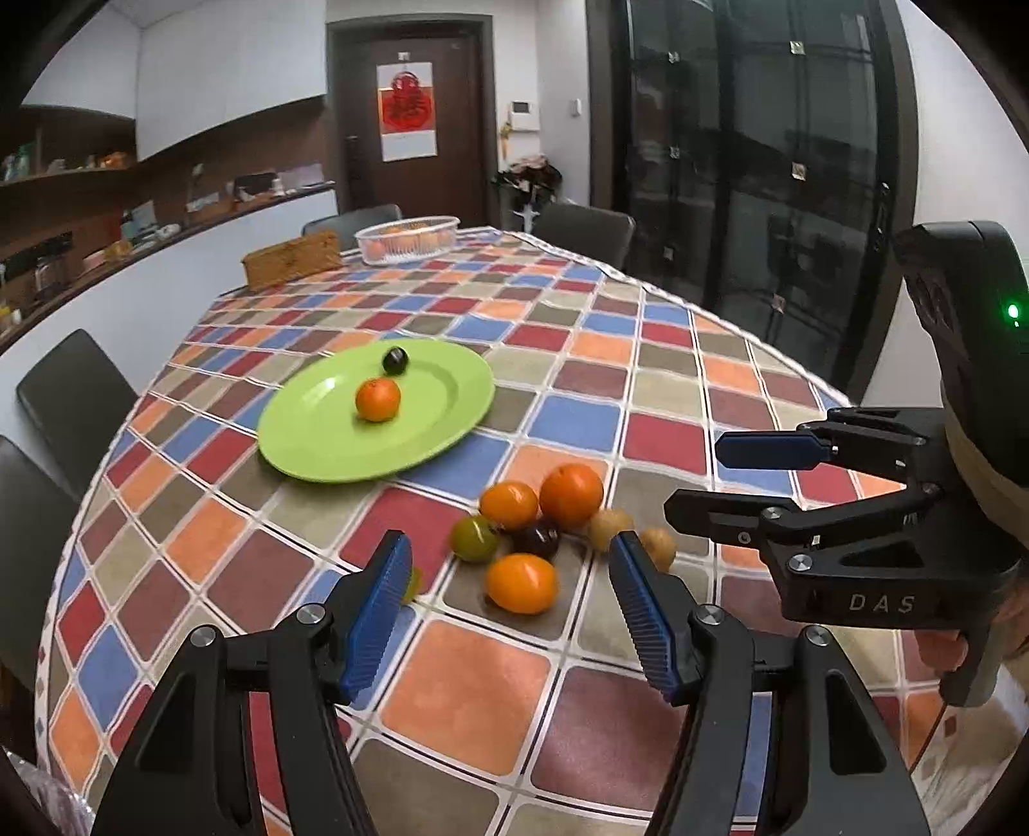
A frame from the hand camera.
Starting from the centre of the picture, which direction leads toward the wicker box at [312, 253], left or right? left
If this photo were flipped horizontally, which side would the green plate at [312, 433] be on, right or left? right
